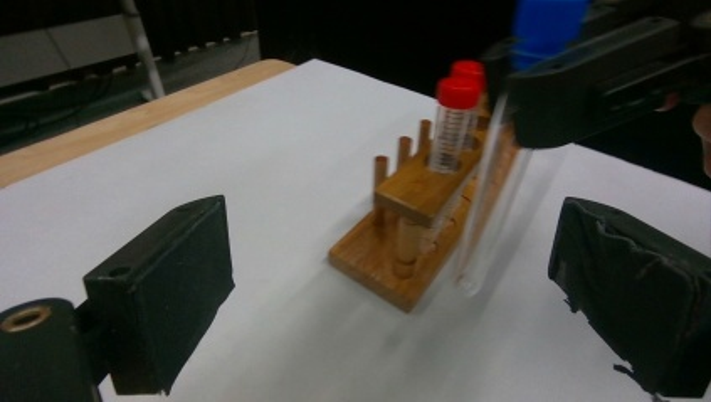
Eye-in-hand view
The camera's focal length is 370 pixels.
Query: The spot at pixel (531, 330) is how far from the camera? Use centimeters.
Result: 22.9
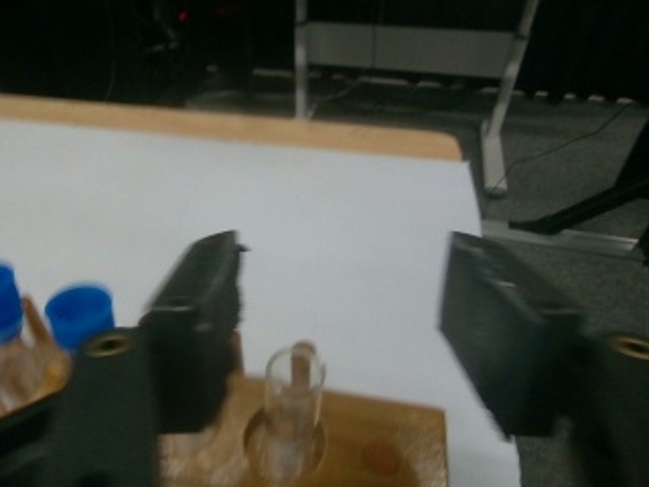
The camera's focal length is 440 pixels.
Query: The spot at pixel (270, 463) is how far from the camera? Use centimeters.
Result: 11.6
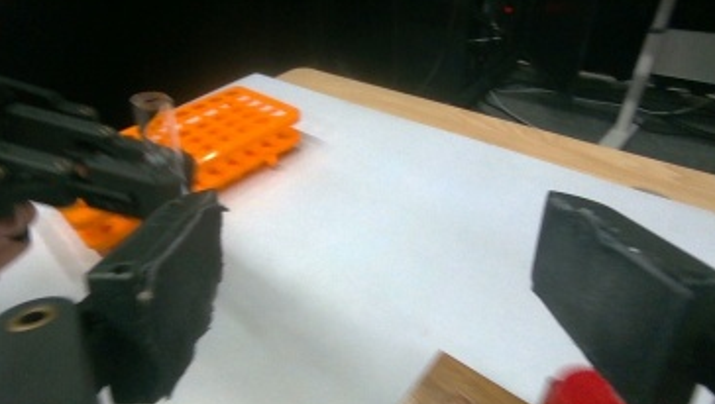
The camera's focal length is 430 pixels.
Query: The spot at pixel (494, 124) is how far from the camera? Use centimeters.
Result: 53.8
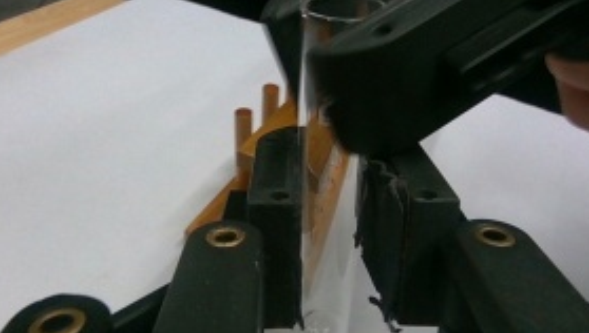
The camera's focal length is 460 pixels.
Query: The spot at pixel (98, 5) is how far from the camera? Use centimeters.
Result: 53.7
